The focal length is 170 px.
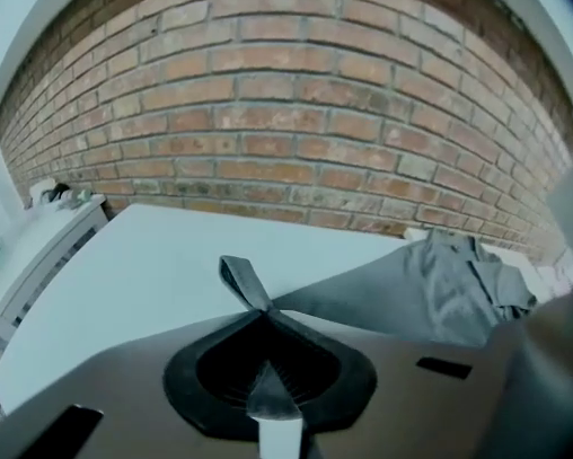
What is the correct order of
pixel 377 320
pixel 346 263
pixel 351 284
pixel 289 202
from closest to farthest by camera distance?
pixel 377 320, pixel 351 284, pixel 346 263, pixel 289 202

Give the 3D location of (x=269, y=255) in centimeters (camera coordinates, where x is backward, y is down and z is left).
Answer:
(-31.8, 4.9, 3.3)

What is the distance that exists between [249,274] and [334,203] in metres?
0.362

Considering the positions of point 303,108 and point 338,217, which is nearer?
point 303,108

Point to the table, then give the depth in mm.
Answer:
(143, 271), 244 mm

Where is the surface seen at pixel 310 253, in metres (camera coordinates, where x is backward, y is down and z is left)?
(-0.336, 0.047, -0.048)

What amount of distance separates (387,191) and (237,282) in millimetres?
435

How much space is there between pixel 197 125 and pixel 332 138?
299 millimetres

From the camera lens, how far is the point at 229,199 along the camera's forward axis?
43.5 centimetres

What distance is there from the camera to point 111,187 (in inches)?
15.74

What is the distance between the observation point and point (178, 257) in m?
0.283

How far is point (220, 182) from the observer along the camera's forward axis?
40.5 centimetres

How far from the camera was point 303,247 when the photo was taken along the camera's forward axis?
346 millimetres

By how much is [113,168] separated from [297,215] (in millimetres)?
602

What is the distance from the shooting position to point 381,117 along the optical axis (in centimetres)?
30.5

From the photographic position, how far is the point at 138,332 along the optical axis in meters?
0.166

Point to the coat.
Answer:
[455,281]

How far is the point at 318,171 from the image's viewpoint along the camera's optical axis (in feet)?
1.269

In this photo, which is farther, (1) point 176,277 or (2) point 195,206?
(2) point 195,206
